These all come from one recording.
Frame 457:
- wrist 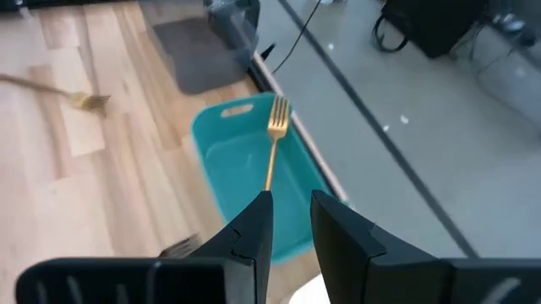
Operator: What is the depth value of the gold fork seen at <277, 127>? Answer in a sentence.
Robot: I'd estimate 15.0 inches.
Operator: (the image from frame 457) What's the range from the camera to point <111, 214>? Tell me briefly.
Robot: Roughly 13.3 inches.
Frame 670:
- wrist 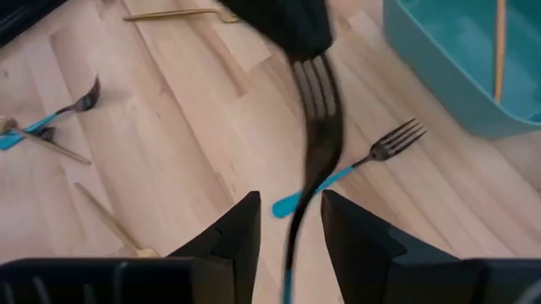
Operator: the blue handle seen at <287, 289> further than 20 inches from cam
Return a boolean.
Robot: False
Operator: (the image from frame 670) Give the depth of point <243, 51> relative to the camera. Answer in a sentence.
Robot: It's 13.9 inches away.
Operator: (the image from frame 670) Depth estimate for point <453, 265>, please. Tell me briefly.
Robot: Estimated at 1.7 inches.
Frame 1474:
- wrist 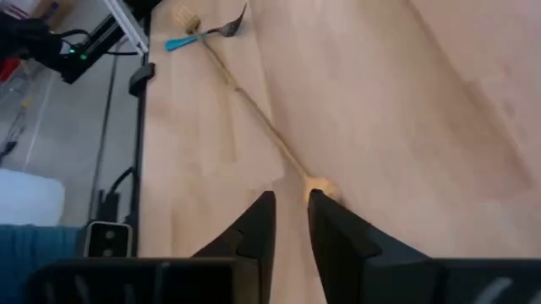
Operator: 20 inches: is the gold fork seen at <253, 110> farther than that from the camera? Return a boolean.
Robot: False
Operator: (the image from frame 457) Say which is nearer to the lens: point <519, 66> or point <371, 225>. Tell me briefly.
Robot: Point <371, 225>, it seems.
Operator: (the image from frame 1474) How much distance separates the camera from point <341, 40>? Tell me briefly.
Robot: Somewhere near 9.4 inches.
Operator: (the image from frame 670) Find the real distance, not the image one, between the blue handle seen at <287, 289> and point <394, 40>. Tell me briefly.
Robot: 11.3 inches or so.
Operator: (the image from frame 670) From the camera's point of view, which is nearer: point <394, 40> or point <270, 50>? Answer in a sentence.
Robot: Point <394, 40> is closest.
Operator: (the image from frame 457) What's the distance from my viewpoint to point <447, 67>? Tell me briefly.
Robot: Maybe 80.7 inches.
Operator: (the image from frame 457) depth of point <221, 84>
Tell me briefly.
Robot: About 18.1 inches from the camera.
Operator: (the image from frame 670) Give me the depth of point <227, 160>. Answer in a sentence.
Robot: That's 12.7 inches.
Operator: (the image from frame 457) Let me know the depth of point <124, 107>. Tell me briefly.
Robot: Close to 16.2 inches.
